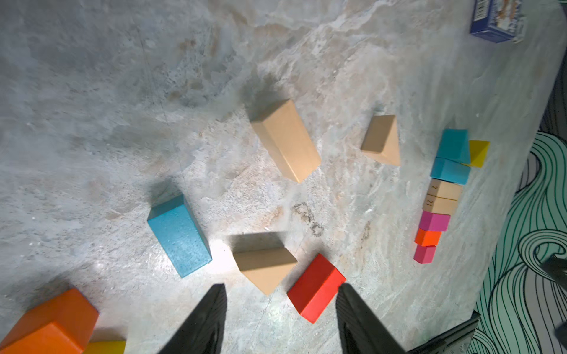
Between the teal block at (172, 223) and the red block at (314, 290), the one closer to the camera is the teal block.
Along its longest axis, the red block at (314, 290) measures 6 cm.
